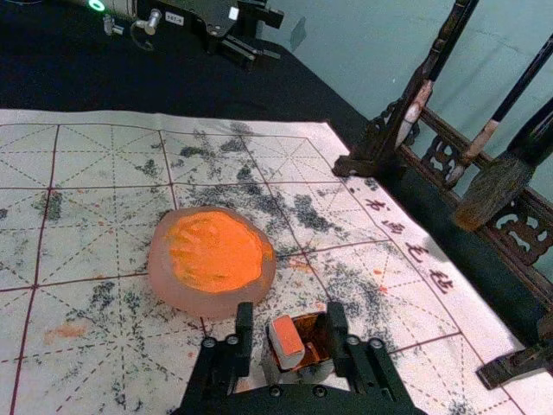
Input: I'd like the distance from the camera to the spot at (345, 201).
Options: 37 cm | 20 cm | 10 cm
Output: 37 cm
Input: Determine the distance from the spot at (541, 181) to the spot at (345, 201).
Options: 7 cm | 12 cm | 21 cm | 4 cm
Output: 21 cm
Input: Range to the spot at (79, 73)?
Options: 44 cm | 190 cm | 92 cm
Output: 44 cm
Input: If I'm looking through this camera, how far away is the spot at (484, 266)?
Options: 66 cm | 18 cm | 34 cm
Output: 34 cm
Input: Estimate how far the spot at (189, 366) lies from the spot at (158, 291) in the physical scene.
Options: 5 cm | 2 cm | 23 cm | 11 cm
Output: 5 cm
